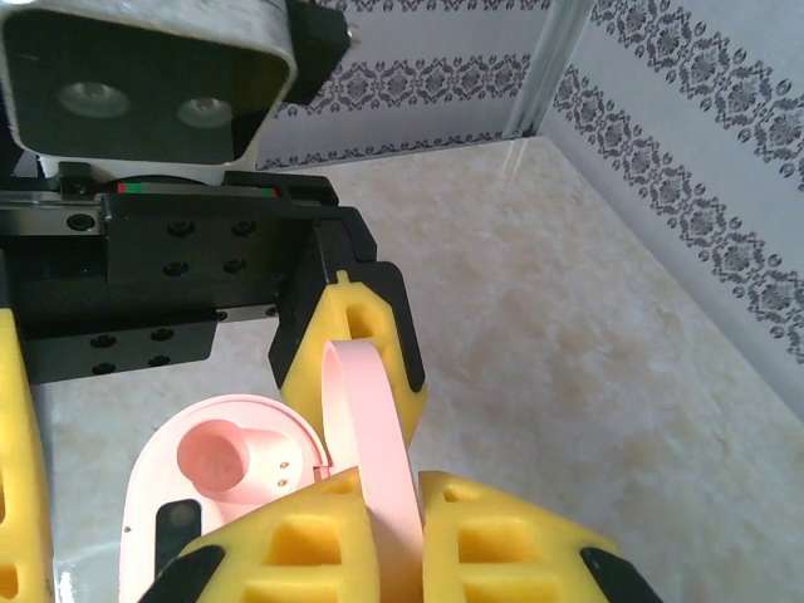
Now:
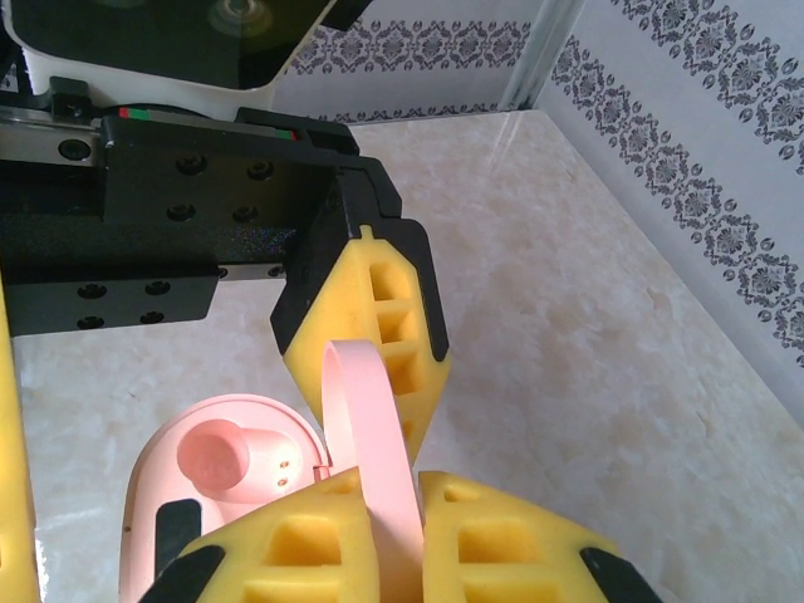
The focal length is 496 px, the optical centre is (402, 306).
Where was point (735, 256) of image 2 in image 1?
[743, 273]
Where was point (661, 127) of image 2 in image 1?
[662, 149]
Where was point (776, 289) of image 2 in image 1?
[787, 305]
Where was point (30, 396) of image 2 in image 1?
[60, 432]
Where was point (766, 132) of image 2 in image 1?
[766, 151]
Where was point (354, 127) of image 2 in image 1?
[362, 162]
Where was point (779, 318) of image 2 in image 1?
[792, 334]
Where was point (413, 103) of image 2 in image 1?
[420, 135]
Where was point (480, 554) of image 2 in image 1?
on the gripper
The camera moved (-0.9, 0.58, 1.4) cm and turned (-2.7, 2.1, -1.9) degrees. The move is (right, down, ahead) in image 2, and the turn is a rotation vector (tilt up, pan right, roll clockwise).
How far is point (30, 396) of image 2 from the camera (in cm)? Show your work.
Match in image 1: (60, 432)
Lens distortion: small
With the camera's turn undone = (60, 432) rotated by (2.7, -2.1, 1.9) degrees = (33, 399)
Disparity in x = 33 − 30 = 3 px, too small to triangulate
Depth by eye ≈ 38.9 cm
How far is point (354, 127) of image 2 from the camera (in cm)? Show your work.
Match in image 1: (362, 162)
Lens distortion: small
With the camera's turn undone = (362, 162) rotated by (2.7, -2.1, 1.9) degrees = (348, 134)
Disparity in y = 134 − 127 = 7 px, too small to triangulate
Depth by eye ≈ 65.8 cm
